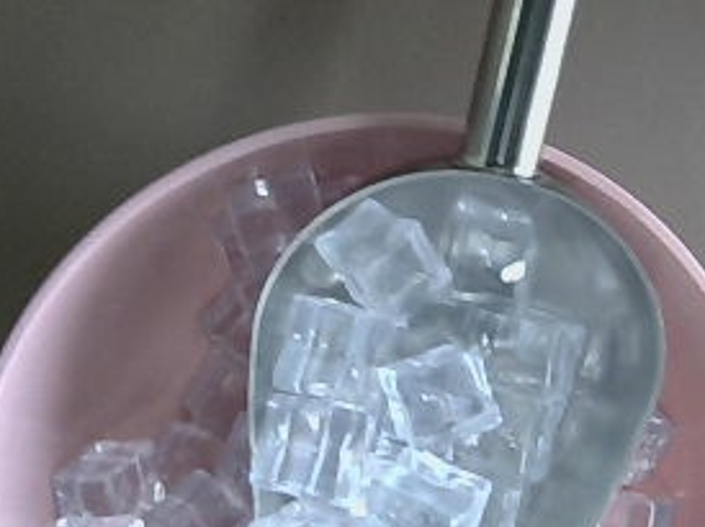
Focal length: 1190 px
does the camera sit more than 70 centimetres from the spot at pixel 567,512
no
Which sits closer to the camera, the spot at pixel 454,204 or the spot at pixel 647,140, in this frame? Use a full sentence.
Comparing how far the spot at pixel 454,204 and the spot at pixel 647,140 are from the camera, the nearer is the spot at pixel 454,204.
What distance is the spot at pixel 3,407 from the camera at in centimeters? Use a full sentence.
The range from the camera to the spot at pixel 3,407 is 28.4 centimetres.
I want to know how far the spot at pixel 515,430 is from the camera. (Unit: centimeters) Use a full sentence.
Looking through the camera, the spot at pixel 515,430 is about 29.4 centimetres away.
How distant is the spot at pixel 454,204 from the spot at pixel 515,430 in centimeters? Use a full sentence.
Measured point to point, the spot at pixel 515,430 and the spot at pixel 454,204 are 6.0 centimetres apart.
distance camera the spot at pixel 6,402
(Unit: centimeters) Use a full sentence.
Measured from the camera, the spot at pixel 6,402 is 28.5 centimetres away.
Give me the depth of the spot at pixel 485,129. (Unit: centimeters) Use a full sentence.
Relative to the camera, the spot at pixel 485,129 sits at a depth of 26.7 centimetres.
